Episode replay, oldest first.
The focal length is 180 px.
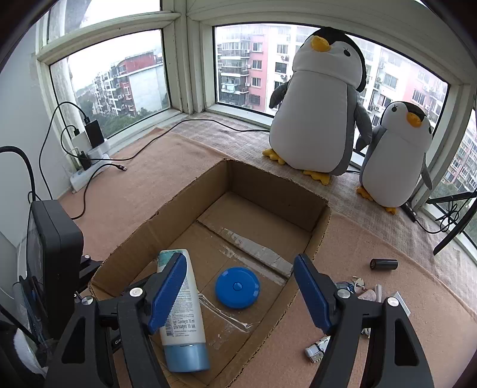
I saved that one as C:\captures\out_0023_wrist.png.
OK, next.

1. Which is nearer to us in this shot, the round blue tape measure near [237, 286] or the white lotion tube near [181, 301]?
I'd say the white lotion tube.
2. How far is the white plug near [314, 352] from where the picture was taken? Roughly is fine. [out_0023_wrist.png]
Roughly 142 millimetres from the viewpoint.
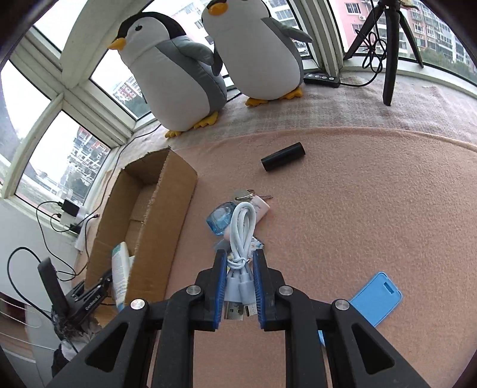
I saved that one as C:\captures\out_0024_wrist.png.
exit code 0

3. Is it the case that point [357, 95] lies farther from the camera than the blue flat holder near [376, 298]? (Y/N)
Y
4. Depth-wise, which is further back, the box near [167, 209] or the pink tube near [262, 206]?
The box sits farther back.
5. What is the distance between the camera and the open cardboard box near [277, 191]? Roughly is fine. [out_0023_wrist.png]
About 250 millimetres from the camera.
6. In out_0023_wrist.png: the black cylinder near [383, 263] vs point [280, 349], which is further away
The black cylinder near [383, 263] is further.
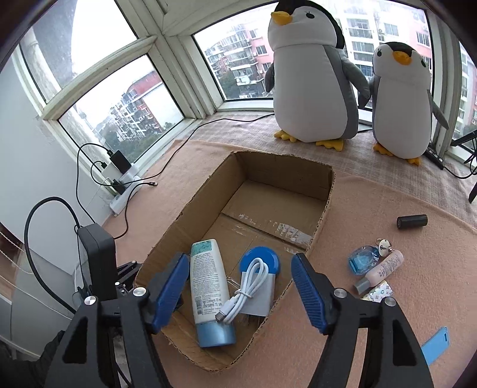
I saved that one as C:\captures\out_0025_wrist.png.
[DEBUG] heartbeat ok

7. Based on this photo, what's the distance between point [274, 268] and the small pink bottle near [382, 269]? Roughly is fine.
It's about 128 millimetres.
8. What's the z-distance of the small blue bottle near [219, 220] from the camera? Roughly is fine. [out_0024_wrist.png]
Close to 202 millimetres.
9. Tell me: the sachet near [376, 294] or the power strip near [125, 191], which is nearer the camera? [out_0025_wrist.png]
The sachet is nearer the lens.
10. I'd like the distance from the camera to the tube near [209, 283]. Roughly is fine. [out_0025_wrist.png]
About 201 millimetres from the camera.
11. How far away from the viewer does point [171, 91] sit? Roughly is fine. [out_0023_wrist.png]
It's about 500 millimetres away.
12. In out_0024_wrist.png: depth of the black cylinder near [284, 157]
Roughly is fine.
Around 201 millimetres.
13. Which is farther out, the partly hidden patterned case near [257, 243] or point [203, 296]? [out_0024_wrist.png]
That would be the partly hidden patterned case near [257, 243].
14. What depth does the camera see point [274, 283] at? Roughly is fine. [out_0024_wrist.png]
Depth: 84 millimetres.
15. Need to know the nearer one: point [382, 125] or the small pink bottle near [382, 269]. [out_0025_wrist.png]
The small pink bottle near [382, 269], I think.
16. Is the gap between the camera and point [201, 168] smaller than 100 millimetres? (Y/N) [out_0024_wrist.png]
N
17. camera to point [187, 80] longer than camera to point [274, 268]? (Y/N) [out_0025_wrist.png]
Y
